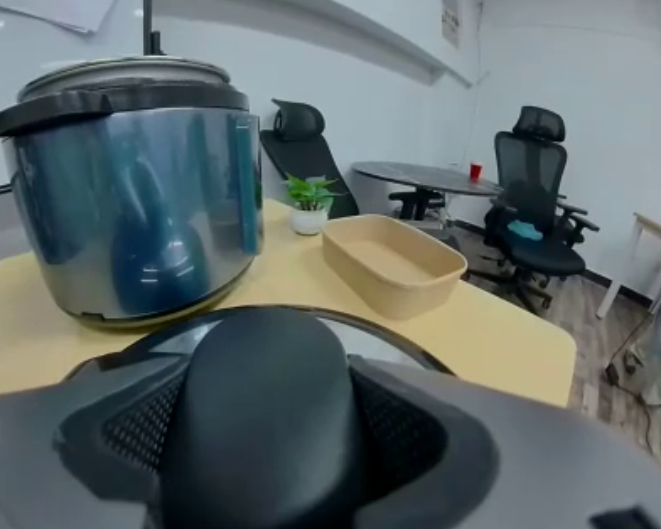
Is the separation between the black knob at pixel <258, 420> and the camera under 4.3 centimeters?
Options: Yes | No
No
Please estimate how far the black knob at pixel <258, 420> lies from pixel <432, 37>.
Options: 211 centimeters | 408 centimeters
211 centimeters
Order pixel <135, 297> and pixel <425, 32> by distance to the camera: which is closest?
Options: pixel <425, 32> | pixel <135, 297>
pixel <135, 297>
What is the distance between the camera and pixel <471, 32>?
Options: 168 centimeters | 242 centimeters
168 centimeters
Tell me how far it is between pixel <216, 149> and pixel <471, 32>.
Options: 555 centimeters | 144 centimeters | 283 centimeters | 73 centimeters
283 centimeters
